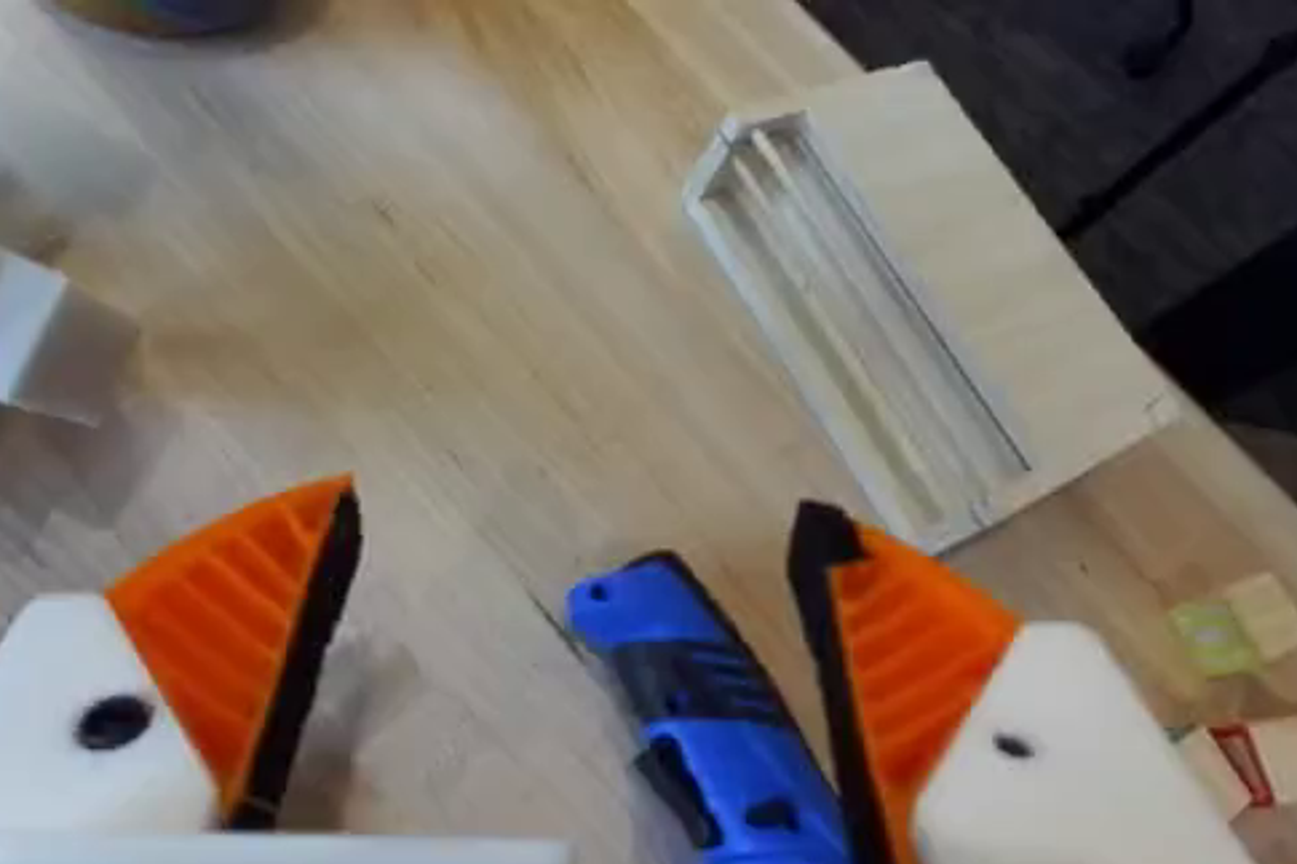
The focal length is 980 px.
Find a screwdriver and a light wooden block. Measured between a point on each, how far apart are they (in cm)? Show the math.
Screwdriver: pixel (728, 763), depth ≈ 29.5 cm
Light wooden block: pixel (923, 295), depth ≈ 37.3 cm
Offset in the image plane ≈ 17.8 cm
Depth offset = 37.3 − 29.5 = 7.8 cm
Straight-line distance = √(offset in the image plane² + depth offset²) = √(17.8² + 7.8²) = 19.4 cm
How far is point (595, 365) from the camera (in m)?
0.38
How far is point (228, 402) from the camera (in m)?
0.34
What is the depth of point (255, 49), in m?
0.40
